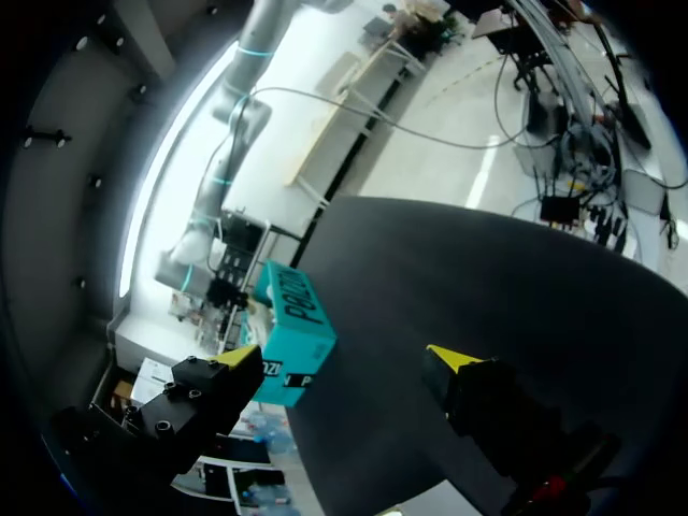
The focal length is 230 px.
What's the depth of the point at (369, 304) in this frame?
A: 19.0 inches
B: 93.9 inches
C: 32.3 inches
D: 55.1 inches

A: 19.0 inches

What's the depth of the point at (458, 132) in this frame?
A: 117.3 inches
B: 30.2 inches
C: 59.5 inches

C: 59.5 inches

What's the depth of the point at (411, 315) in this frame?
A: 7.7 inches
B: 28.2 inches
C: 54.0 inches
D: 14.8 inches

D: 14.8 inches

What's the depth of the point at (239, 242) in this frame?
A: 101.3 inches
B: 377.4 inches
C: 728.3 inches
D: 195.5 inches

A: 101.3 inches

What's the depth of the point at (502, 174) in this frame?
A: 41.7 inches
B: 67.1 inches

A: 41.7 inches

